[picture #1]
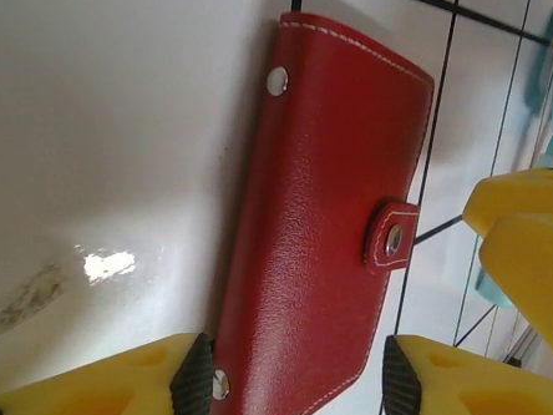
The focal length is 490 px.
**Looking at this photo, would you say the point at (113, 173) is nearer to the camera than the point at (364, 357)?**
yes

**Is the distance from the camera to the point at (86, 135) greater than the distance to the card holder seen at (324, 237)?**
no

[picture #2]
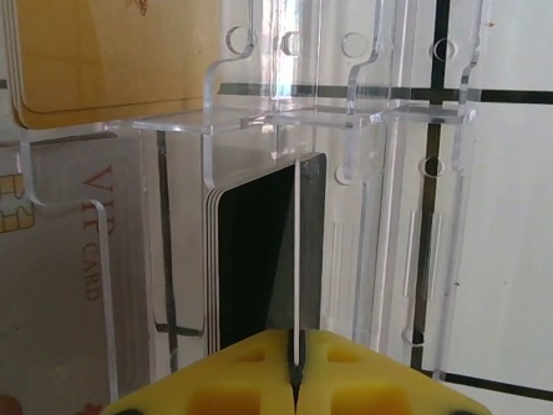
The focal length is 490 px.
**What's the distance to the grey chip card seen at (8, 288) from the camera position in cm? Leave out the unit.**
10.0

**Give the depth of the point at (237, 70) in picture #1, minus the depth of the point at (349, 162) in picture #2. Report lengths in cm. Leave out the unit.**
-5.6

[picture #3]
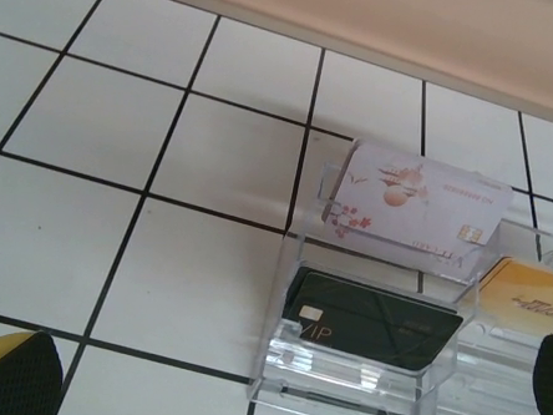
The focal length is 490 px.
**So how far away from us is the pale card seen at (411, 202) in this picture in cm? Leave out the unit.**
25.3

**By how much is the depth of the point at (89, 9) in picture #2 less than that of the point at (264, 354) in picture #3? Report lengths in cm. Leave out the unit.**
21.2

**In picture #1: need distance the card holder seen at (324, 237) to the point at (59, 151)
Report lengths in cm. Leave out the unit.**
6.6

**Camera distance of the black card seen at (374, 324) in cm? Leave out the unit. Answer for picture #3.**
26.2

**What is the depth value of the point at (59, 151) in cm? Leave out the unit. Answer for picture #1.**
8.4

